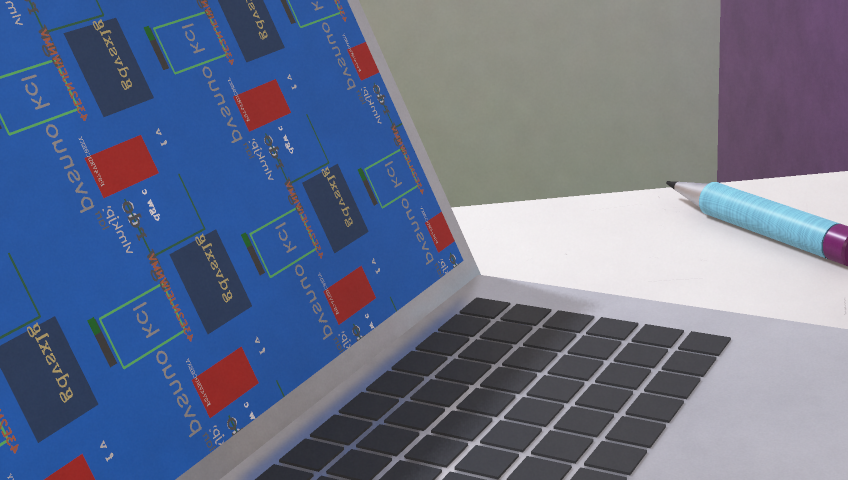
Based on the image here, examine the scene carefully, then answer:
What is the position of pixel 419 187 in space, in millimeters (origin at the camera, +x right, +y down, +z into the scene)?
(-2, -23, 580)

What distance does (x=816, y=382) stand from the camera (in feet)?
1.582

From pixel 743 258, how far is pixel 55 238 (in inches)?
13.44

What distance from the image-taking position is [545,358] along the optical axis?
1.678ft

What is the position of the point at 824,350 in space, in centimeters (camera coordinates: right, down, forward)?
(15.2, 4.2, 50.6)

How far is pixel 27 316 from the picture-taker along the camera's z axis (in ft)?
1.309

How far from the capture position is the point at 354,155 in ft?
1.800

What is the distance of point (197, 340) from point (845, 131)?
1474 millimetres

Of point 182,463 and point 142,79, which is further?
point 142,79

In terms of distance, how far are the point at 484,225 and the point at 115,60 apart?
0.279 m

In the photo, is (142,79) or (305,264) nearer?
(142,79)

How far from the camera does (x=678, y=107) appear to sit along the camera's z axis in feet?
9.571

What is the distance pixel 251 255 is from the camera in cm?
48.4

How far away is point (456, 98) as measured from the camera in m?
3.117

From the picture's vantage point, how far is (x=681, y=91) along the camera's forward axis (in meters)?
2.902

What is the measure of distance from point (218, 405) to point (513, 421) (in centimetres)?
10.3

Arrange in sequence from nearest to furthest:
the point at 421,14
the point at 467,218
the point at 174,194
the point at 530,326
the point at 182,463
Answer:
the point at 182,463 < the point at 174,194 < the point at 530,326 < the point at 467,218 < the point at 421,14
